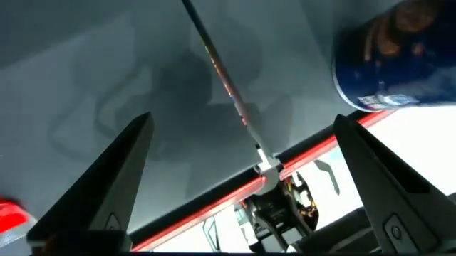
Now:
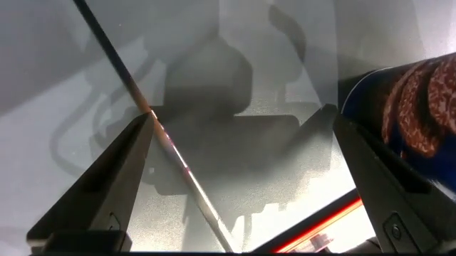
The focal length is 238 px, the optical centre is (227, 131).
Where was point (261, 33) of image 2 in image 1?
out of view
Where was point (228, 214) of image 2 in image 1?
[263, 126]
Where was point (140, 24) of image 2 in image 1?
out of view
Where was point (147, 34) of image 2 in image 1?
out of view
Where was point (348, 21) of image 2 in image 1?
out of view
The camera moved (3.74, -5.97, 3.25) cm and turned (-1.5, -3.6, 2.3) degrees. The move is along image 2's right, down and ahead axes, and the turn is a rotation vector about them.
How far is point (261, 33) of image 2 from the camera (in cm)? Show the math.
Match in image 1: out of view, so can't triangulate
Depth ≈ 13.1 cm
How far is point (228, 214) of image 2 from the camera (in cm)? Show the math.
Match in image 1: (263, 126)
Lens distortion: small
Corrected for the turn = (263, 126) rotated by (1.5, 3.6, -2.3) degrees = (278, 118)
Shift in y = 118 − 214 = -96 px
Pixels from centre = 118 − 131 = -13 px
Depth = (focal length × move down − pixels from centre × move ahead) / shift = (238 × (-5.97) − (-13) × 3.25) / (-96) = (-1420.86 − (-42.25)) / (-96) = -1378.61 / (-96) = 14.4 cm
